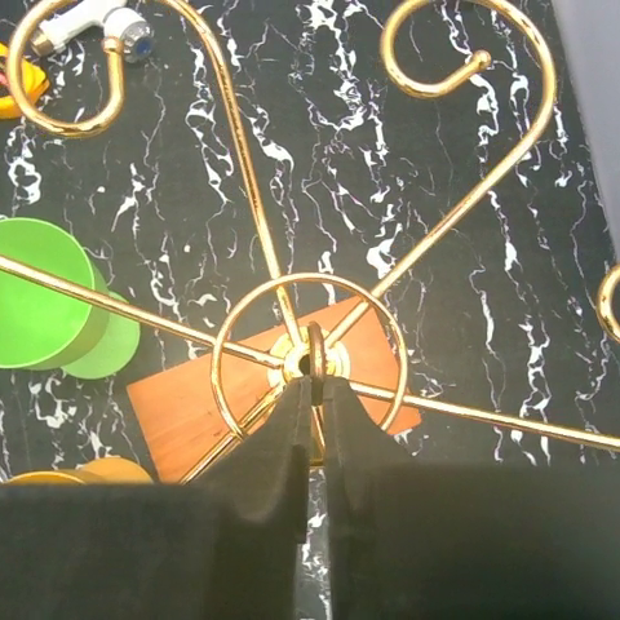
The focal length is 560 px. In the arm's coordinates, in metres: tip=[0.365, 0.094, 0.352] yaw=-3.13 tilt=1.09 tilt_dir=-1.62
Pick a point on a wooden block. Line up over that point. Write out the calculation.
Wooden block: pixel (175, 407)
Where the gripper would land: (274, 421)
Gap right in the picture ≈ -0.081 m
Gap up in the picture ≈ 0.012 m
Picture right, in the arm's axes = (cos(yaw), sin(yaw)) = (cos(-3.13), sin(-3.13)) = (-1.000, -0.012)
Picture up, in the arm's axes = (-sin(yaw), cos(yaw)) = (0.012, -1.000)
Move = gap right × picture right + gap up × picture up = -0.081 × (-1.000, -0.012) + 0.012 × (0.012, -1.000) = (0.081, -0.011) m
Goal = tip + move = (0.365, 0.094) + (0.081, -0.011) = (0.446, 0.083) m
Distance to move = √(0.081² + (-0.011)²) = 0.082 m
Lined up before the move (within 0.02 m)? 0.082 ≥ 0.02, so no
